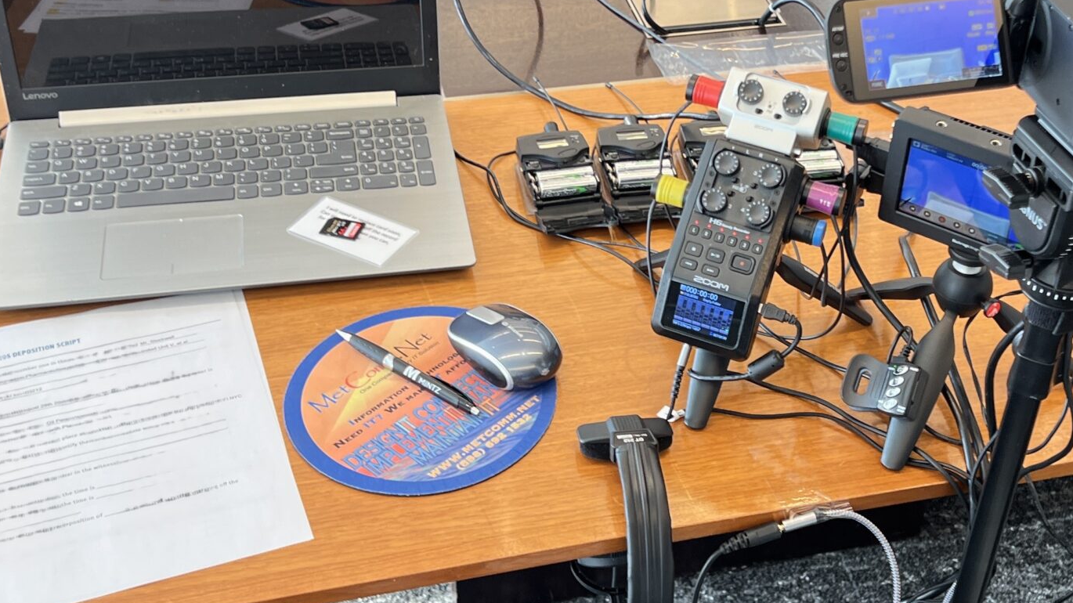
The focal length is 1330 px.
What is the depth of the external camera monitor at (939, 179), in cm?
88.9
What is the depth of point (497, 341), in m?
1.097
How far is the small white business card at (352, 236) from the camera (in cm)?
121.4
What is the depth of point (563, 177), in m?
1.254
